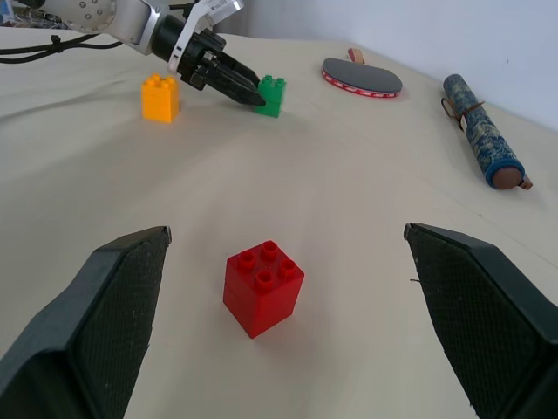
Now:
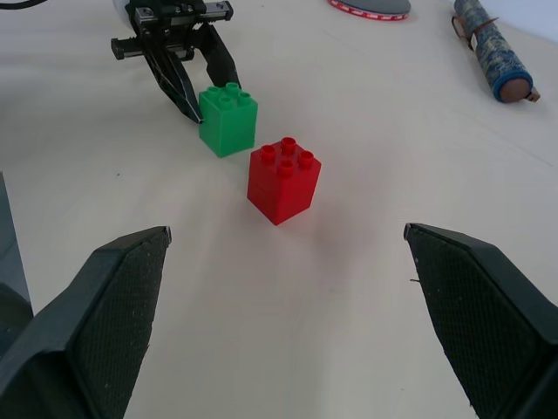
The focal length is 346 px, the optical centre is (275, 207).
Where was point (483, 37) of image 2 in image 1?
[473, 120]
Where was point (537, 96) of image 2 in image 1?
[530, 184]
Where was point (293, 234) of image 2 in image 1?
[271, 350]
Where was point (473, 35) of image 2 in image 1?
[463, 117]
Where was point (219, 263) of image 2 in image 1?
[183, 390]
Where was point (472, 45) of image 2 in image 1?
[462, 126]
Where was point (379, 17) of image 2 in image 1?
[372, 95]
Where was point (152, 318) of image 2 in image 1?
on the gripper
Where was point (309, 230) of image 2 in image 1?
[290, 345]
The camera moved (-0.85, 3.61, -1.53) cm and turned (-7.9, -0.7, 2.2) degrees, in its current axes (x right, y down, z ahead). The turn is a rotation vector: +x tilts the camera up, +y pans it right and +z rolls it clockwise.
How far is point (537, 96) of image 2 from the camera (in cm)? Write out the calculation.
Match in image 1: (530, 184)
Lens distortion: small
Without the rotation = (530, 184) rotated by (7.9, 0.7, -2.2) degrees = (540, 125)
Shift in y = 125 - 96 = 29 px
Pixels from centre = 125 - 207 = -82 px
Depth = (focal length * move down - pixels from centre * move ahead) / shift = (346 * 3.61 - (-82) * (-1.53)) / 29 = (1249.06 - 125.46) / 29 = 1123.6 / 29 = 38.7 cm
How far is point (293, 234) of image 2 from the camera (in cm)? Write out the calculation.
Match in image 1: (271, 350)
Lens distortion: small
Without the rotation = (271, 350) rotated by (7.9, 0.7, -2.2) degrees = (280, 297)
Shift in y = 297 - 234 = 63 px
Pixels from centre = 297 - 207 = 90 px
Depth = (focal length * move down - pixels from centre * move ahead) / shift = (346 * 3.61 - 90 * (-1.53)) / 63 = (1249.06 - (-137.7)) / 63 = 1386.76 / 63 = 22.0 cm
